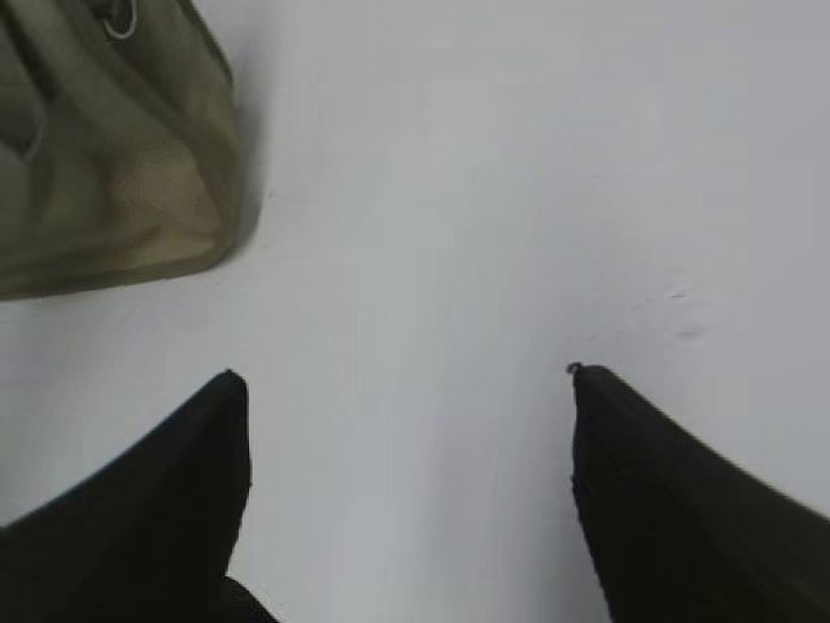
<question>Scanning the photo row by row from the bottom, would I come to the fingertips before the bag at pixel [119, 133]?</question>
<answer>yes</answer>
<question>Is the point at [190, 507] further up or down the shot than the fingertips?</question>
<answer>down</answer>
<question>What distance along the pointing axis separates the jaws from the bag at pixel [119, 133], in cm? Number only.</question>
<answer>24.9</answer>
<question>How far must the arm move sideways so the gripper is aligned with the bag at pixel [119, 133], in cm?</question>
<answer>15.0 to the left</answer>
